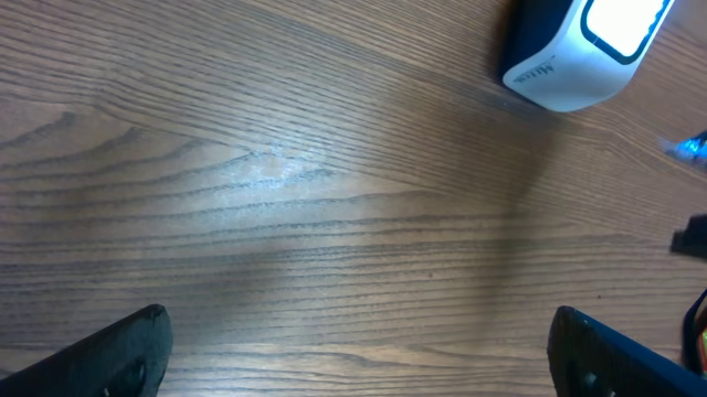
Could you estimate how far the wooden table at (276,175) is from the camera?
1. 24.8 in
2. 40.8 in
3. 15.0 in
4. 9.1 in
4
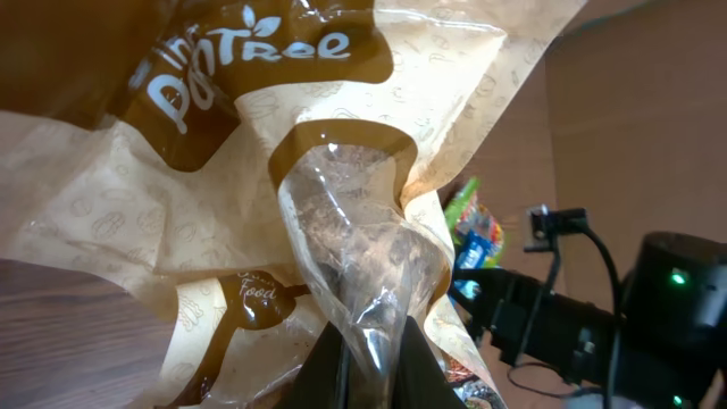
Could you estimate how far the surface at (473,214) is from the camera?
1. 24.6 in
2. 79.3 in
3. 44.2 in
1
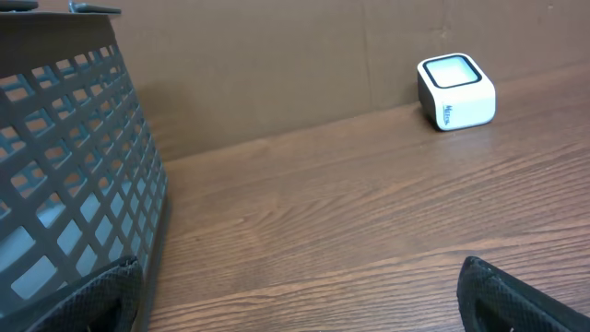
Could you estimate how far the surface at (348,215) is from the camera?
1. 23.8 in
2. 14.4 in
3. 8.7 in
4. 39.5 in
2
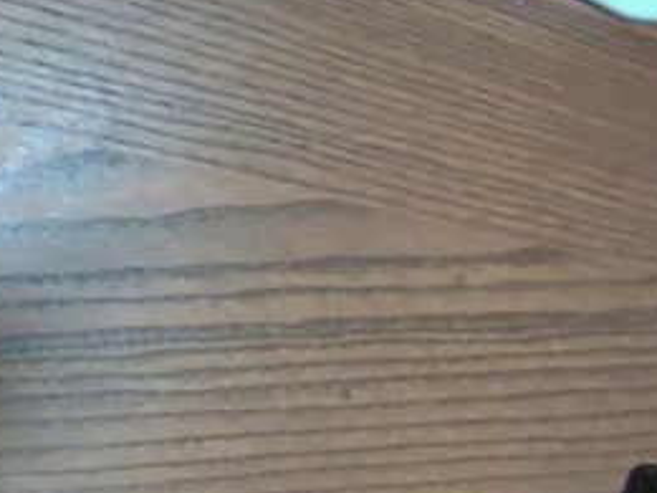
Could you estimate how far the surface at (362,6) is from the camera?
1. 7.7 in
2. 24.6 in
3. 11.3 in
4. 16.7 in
3
